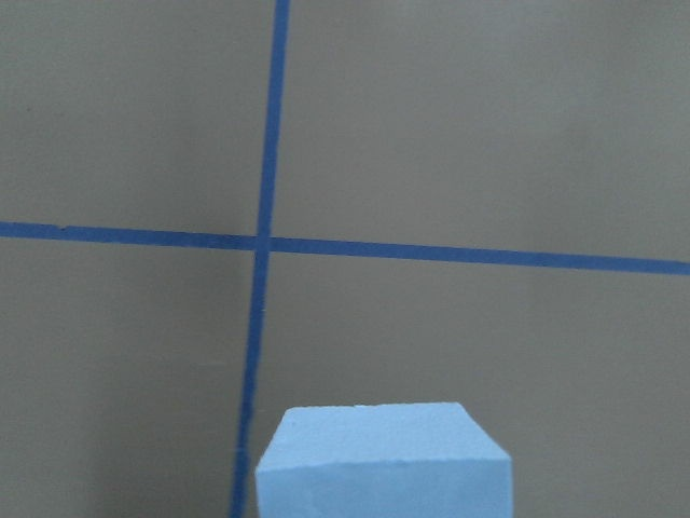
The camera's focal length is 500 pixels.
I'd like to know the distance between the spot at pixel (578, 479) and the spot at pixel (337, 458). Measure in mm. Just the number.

305

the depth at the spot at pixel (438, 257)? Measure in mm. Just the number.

349

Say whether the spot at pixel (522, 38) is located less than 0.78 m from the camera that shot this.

Yes.

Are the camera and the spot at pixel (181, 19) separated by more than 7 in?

Yes.

